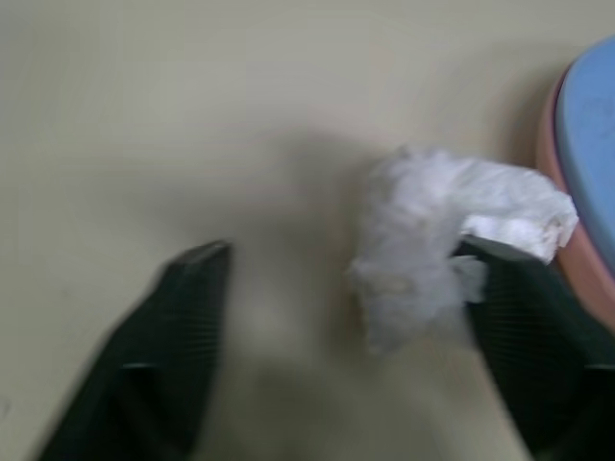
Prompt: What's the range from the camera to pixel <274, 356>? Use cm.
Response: 10.1

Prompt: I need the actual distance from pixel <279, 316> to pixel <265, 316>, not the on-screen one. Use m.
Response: 0.004

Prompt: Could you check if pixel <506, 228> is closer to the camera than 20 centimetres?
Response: Yes.

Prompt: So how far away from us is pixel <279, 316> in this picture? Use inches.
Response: 4.2

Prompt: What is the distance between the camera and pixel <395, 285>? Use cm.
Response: 8.8

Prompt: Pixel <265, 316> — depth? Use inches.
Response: 4.2

